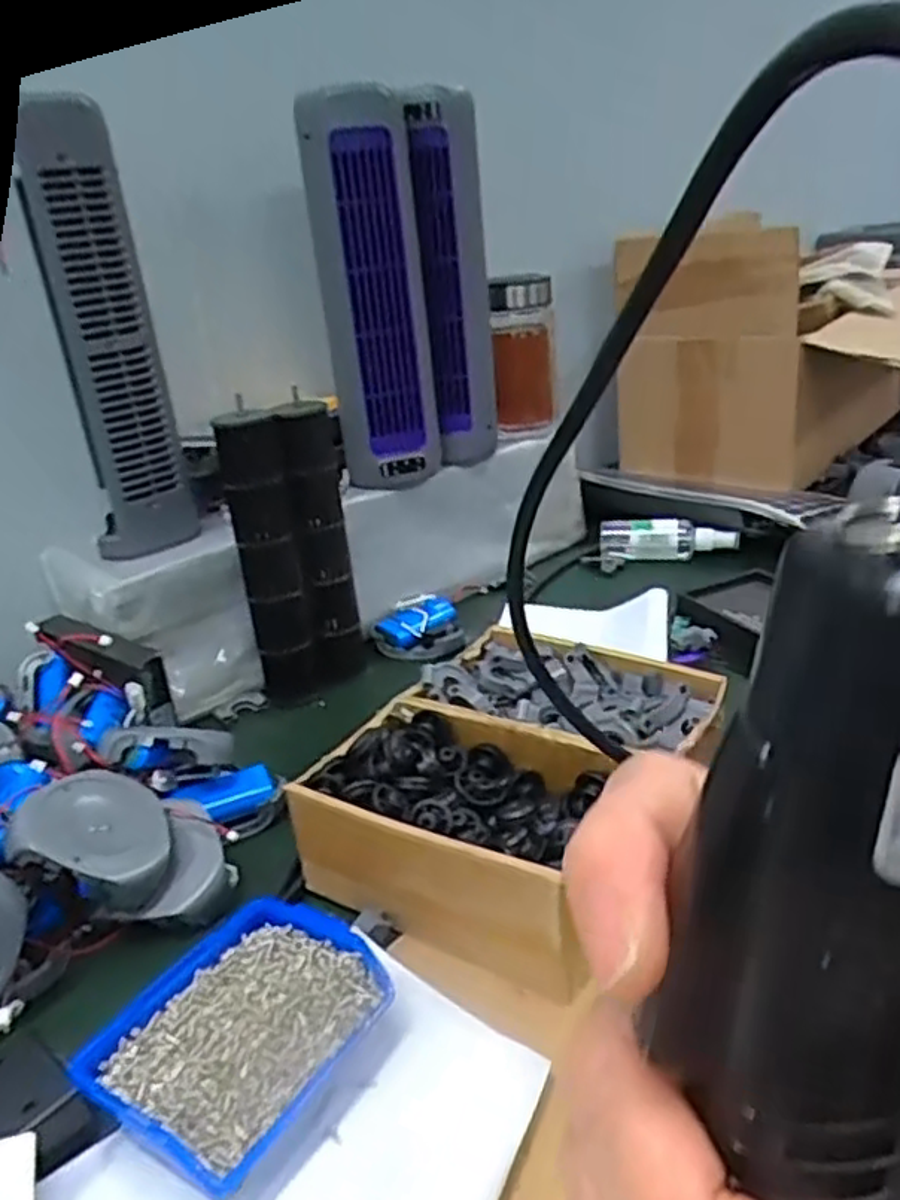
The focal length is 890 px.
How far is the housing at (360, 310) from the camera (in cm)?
73.3
